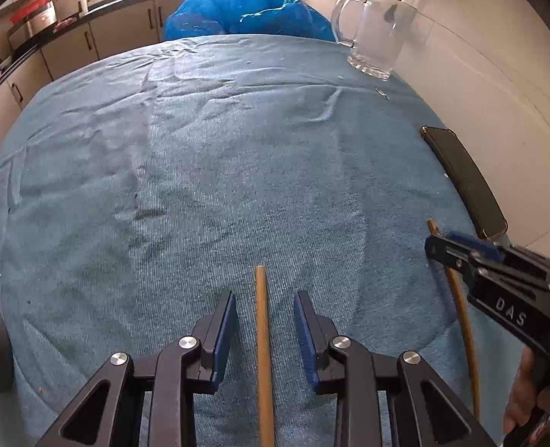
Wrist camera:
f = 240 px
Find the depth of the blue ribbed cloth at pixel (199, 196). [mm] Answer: 152 mm
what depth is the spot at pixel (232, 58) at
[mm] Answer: 259 mm
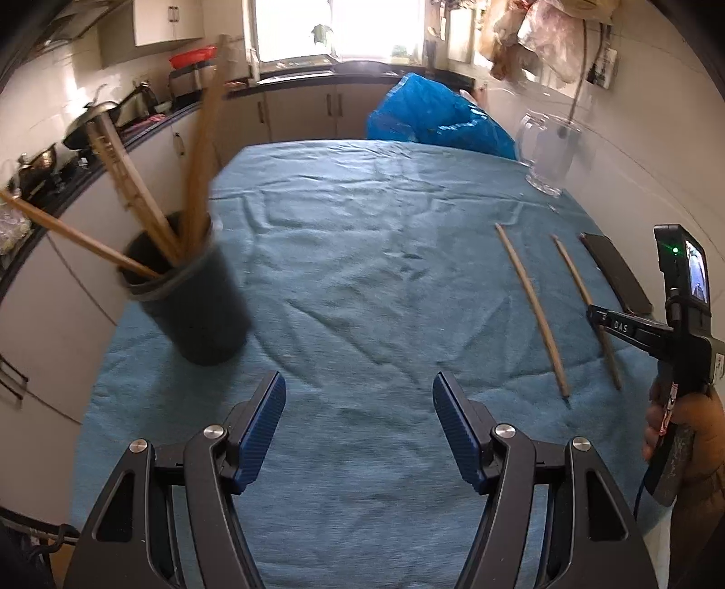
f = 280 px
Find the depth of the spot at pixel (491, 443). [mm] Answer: 69 mm
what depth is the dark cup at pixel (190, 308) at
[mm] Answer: 152 mm
